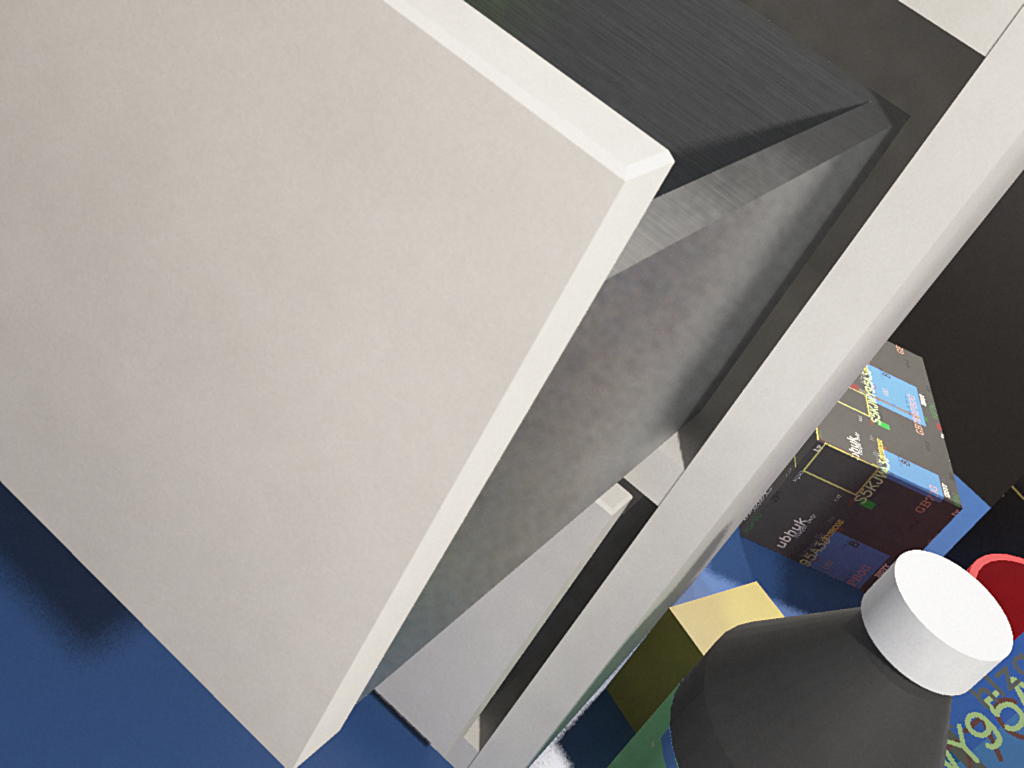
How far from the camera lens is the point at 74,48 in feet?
0.508

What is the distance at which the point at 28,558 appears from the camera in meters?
0.368

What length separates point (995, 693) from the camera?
1.088 ft

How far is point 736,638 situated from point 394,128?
0.196m

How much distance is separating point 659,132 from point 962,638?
138 millimetres

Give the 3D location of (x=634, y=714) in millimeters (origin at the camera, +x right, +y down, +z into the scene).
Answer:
(45, 120, 420)

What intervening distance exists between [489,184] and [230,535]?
0.243 feet

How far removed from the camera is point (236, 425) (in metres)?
0.162

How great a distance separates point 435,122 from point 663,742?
0.206 metres

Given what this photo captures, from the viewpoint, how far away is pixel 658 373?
22.2 cm

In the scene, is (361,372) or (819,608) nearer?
(361,372)

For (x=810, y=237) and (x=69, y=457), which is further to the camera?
(x=810, y=237)

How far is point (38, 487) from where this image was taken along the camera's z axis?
0.194m

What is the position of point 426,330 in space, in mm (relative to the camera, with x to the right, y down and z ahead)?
(-10, -6, 138)

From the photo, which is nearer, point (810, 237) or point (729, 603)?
point (810, 237)

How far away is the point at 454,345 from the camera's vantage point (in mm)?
136

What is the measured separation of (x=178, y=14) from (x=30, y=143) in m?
0.038

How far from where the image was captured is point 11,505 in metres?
0.380

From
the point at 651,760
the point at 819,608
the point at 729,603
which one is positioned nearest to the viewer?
the point at 651,760

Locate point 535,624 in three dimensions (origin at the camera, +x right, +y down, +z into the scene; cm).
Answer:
(0.7, 6.7, 32.1)

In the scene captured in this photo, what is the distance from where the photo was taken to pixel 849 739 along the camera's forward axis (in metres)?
0.257

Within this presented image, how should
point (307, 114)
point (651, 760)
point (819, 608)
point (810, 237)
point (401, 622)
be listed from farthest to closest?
point (819, 608), point (651, 760), point (810, 237), point (401, 622), point (307, 114)

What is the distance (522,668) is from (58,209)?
0.269 m
